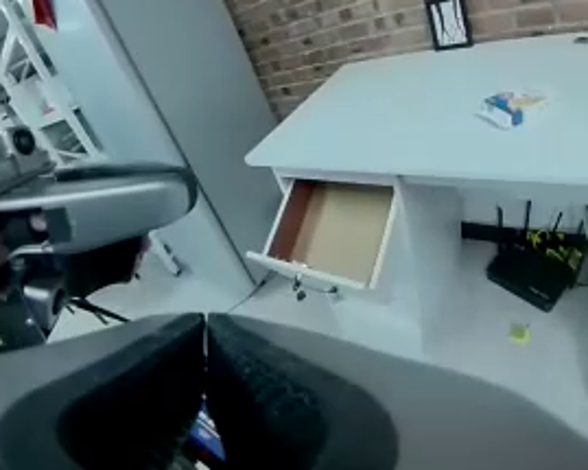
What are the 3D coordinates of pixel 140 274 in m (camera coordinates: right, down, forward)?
(-0.909, 0.268, 1.878)

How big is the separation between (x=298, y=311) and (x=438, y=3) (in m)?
1.19

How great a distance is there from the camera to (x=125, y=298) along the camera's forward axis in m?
1.77

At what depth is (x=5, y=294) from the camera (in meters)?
0.14

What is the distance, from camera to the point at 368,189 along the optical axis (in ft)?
2.95

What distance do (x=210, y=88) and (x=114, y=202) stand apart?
1088mm

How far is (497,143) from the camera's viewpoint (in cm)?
52.9

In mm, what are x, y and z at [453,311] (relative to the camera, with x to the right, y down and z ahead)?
(561, 277, 1178)

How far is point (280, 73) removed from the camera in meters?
1.28

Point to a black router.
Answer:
[534, 265]

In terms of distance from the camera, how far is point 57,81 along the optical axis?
1.05 metres

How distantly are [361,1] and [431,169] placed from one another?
0.73 metres

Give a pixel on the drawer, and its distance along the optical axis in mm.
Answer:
(342, 235), 886 mm

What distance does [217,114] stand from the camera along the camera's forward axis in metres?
1.13

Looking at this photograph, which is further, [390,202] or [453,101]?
[390,202]

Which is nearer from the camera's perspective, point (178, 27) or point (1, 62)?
point (178, 27)

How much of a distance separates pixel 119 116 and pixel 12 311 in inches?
42.35

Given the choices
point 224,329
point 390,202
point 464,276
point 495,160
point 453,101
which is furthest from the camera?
point 464,276

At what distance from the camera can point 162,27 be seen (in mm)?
869
